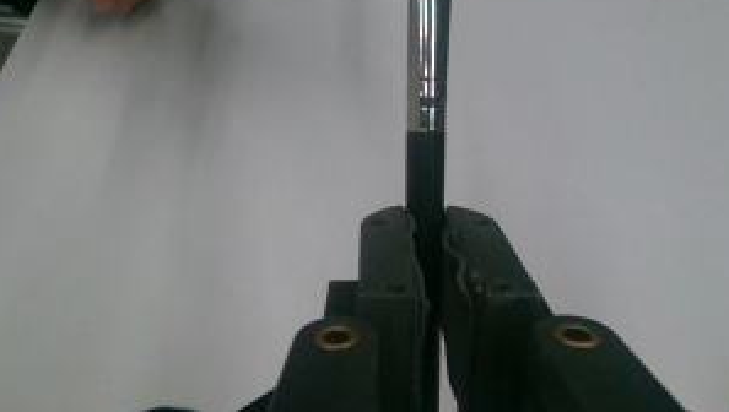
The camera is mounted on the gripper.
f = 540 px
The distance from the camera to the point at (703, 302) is 0.244 m.
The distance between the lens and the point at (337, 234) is 0.248 m.
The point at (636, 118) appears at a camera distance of 0.310 m.
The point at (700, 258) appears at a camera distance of 0.257 m.
